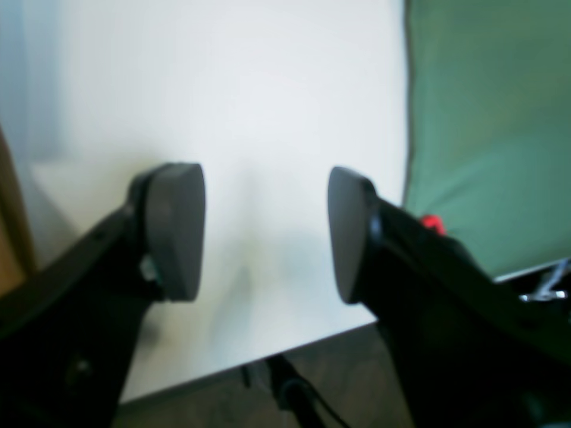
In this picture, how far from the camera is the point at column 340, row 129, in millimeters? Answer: 194 millimeters
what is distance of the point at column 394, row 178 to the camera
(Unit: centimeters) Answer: 21.0 centimeters
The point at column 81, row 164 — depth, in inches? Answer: 5.6 inches
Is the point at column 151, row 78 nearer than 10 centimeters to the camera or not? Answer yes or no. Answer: no
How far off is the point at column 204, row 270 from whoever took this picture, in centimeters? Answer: 17.1 centimeters
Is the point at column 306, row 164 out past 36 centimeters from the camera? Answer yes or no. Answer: no
